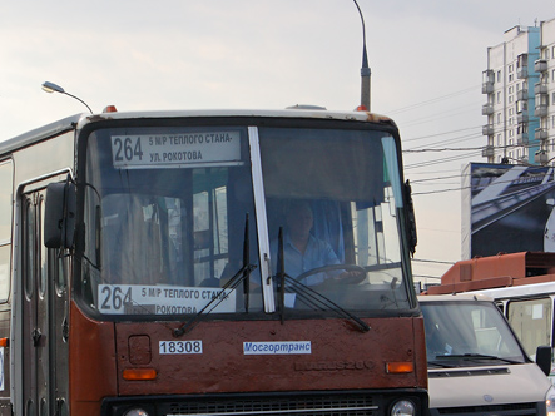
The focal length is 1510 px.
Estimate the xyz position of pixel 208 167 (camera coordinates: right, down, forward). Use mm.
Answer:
(-450, -266, 9897)

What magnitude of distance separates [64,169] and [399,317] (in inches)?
95.9

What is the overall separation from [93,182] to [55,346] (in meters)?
1.14

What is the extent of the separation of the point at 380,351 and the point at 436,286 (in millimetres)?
16025

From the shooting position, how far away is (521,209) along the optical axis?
150 feet

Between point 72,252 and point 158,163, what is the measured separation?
2.68 feet

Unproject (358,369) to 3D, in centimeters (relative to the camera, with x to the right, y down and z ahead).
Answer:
(53, 105, 985)

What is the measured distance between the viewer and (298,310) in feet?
32.0

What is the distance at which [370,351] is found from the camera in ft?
32.4

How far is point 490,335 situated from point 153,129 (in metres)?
6.84

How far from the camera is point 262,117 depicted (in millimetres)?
10154

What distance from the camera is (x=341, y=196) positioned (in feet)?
33.3

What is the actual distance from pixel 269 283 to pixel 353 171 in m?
1.08

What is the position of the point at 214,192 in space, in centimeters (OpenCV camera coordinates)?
(-41, -10, 982)

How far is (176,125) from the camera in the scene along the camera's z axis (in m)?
9.99

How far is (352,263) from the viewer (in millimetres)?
10072

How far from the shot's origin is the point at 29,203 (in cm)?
1075

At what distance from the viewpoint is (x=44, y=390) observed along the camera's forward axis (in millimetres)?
10147
